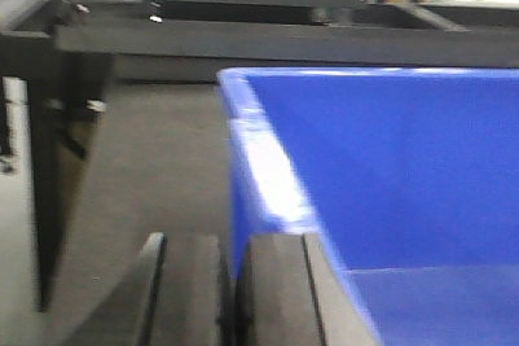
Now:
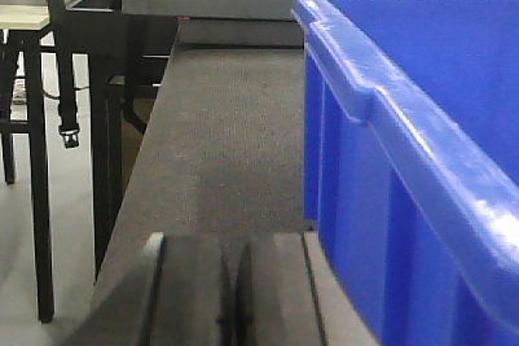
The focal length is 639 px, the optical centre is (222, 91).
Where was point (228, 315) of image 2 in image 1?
on the gripper
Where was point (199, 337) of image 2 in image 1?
on the gripper
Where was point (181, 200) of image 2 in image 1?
[118, 260]
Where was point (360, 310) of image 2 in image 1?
out of view
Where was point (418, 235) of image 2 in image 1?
out of view
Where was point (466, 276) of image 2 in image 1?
out of view
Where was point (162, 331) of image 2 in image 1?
on the gripper
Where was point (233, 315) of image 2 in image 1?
on the gripper
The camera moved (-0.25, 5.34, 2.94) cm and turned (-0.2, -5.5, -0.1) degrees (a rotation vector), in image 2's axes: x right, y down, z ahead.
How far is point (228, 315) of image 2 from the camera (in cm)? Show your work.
Same point in image 1: it moves with the camera, so can't triangulate
Depth: about 8.5 cm
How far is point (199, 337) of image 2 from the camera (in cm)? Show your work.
Same point in image 1: it moves with the camera, so can't triangulate
Depth: about 7.9 cm
